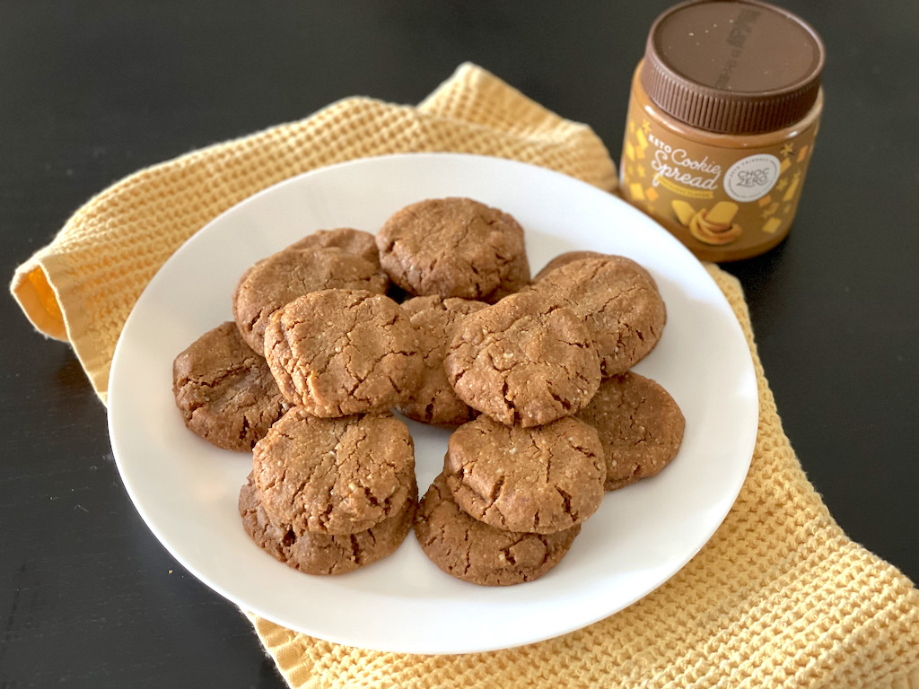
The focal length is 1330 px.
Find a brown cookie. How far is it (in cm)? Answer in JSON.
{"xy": [323, 544], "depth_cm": 52.4}
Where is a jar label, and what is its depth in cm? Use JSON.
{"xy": [713, 186], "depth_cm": 60.8}
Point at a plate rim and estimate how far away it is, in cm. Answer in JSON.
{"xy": [382, 649], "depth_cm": 50.7}
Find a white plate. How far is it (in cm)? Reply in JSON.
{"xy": [407, 576], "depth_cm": 52.9}
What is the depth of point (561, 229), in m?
0.635
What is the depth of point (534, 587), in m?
0.524
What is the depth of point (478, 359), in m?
0.539
